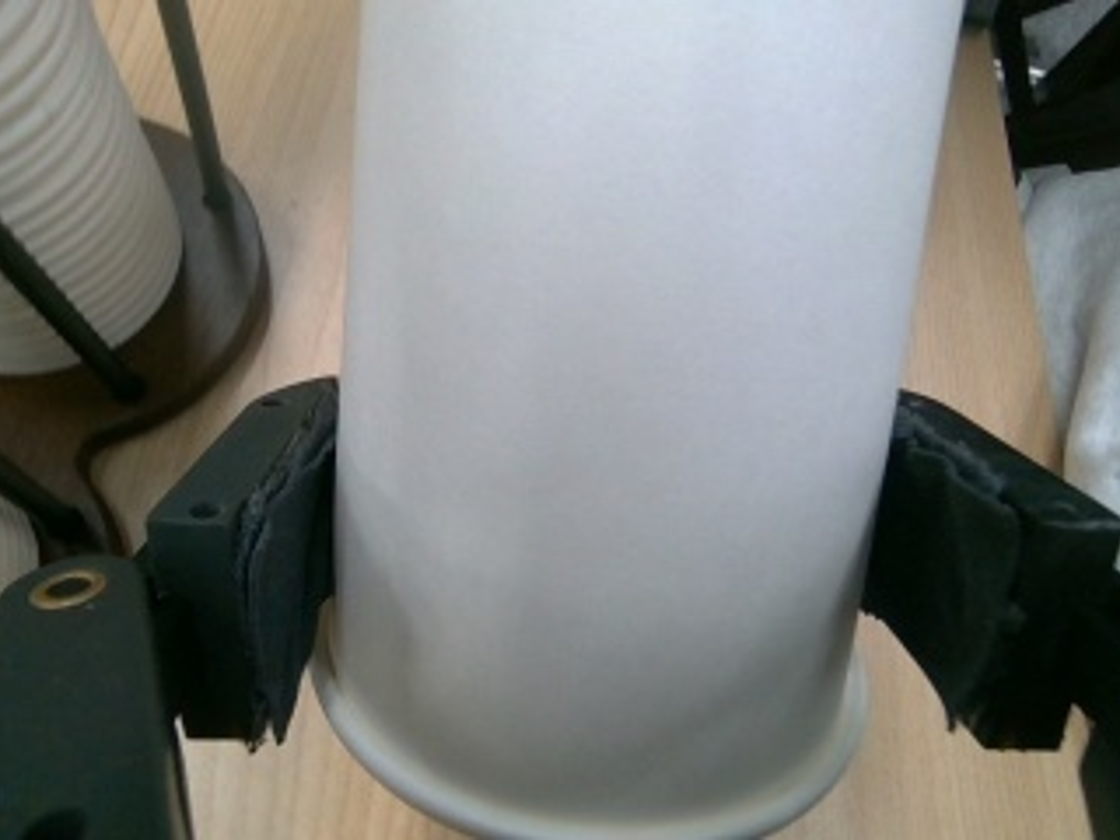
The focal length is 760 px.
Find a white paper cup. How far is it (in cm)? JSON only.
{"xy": [649, 166], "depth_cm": 6.0}
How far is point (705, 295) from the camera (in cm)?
6.3
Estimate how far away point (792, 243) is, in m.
0.063
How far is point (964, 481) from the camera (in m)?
0.074
